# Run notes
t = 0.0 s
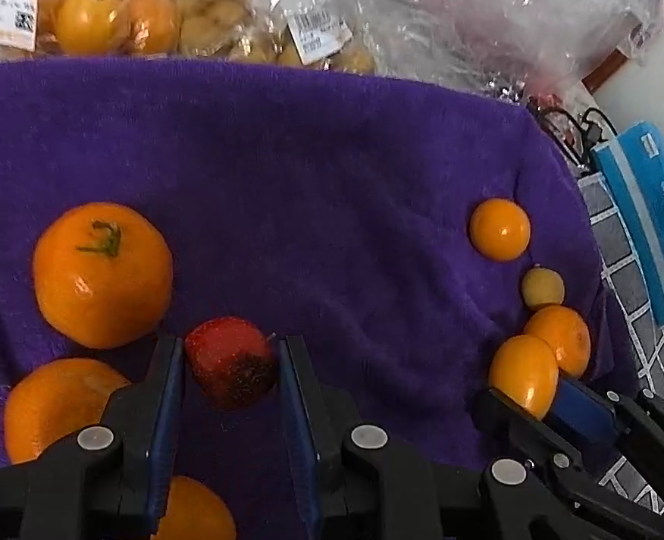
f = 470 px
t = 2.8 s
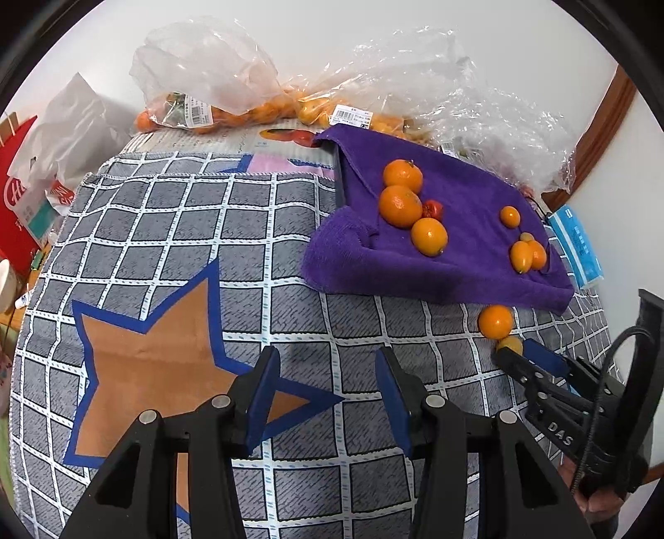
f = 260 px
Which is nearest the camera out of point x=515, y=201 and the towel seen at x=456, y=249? towel seen at x=456, y=249
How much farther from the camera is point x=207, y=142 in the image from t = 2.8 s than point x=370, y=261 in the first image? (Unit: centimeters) 4.9
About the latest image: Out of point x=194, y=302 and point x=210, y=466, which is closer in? point x=210, y=466
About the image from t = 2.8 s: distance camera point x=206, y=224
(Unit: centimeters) 18.8
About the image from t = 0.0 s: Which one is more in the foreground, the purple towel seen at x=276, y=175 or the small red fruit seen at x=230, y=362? small red fruit
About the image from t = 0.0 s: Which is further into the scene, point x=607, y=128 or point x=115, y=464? point x=607, y=128
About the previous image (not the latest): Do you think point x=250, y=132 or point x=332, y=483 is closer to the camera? point x=332, y=483
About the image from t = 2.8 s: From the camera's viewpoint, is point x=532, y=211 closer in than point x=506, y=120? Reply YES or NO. NO
